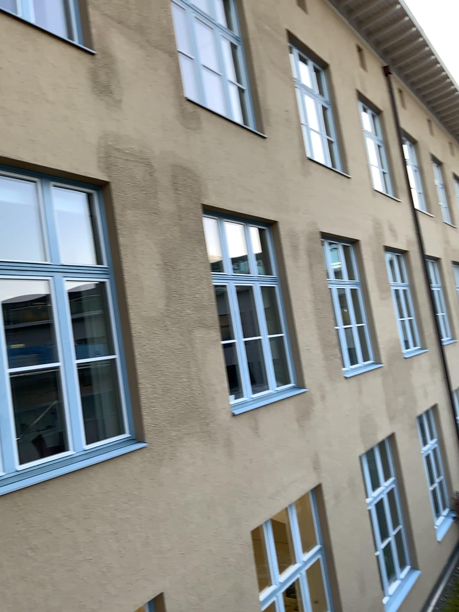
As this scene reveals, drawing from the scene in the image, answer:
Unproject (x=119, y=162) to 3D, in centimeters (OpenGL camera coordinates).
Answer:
(-105, 132, -491)

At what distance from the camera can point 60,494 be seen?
12.7ft

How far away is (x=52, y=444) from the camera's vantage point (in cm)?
404

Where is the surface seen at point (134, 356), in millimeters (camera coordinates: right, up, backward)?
(-888, -534, -4781)

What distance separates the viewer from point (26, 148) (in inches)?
163

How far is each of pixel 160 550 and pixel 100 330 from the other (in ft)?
6.68

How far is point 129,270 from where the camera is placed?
16.0 feet

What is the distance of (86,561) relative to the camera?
12.9ft

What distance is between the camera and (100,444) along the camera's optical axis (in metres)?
4.38

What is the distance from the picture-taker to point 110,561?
4.09 m

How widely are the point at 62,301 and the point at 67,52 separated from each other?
2.30m

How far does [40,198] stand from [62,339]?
4.00 ft

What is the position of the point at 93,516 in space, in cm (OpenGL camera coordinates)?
(-108, -173, -405)

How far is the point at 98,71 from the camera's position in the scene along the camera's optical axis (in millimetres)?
4875

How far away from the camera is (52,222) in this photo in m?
4.40
